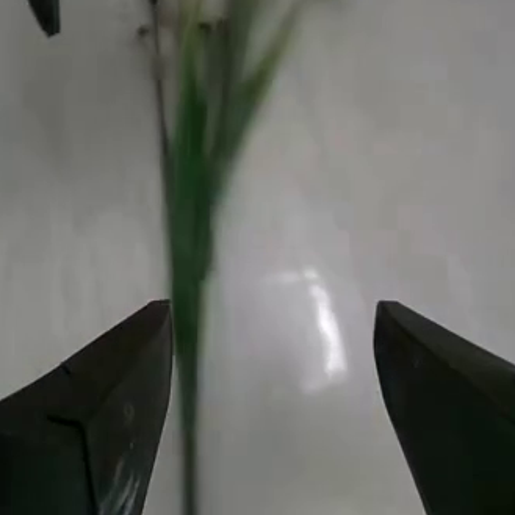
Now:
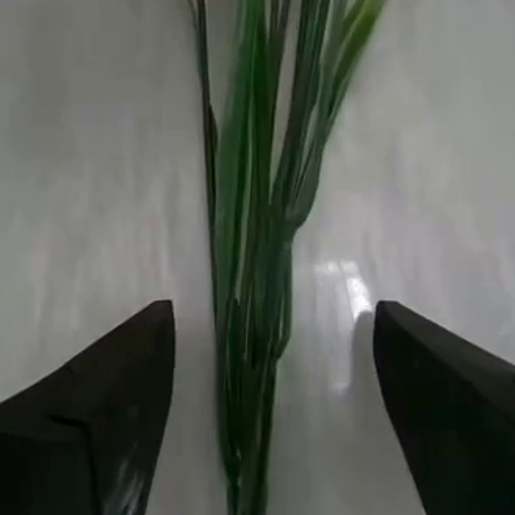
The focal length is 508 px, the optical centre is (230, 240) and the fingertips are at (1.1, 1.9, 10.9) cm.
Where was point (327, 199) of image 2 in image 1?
[257, 212]
